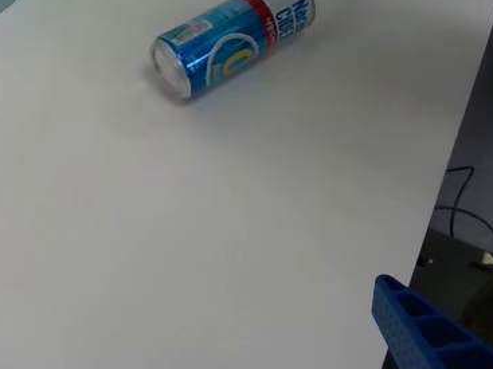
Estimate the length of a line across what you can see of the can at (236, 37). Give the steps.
Real size: about 4.9 cm
Edge pixels: (220, 6), (249, 62)
Size in the image = sqrt((249 - 220)^2 + (62 - 6)^2) = 63 px
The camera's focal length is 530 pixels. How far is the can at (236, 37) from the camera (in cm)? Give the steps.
Distance = focal length * real size / size in the image = 530 * 4.9 / 63 = 41.2 cm
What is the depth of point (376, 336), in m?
0.312
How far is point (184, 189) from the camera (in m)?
0.380
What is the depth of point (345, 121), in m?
0.403
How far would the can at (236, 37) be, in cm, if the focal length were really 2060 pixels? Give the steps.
Distance = focal length * real size / size in the image = 2060 * 4.9 / 63 = 160.2 cm
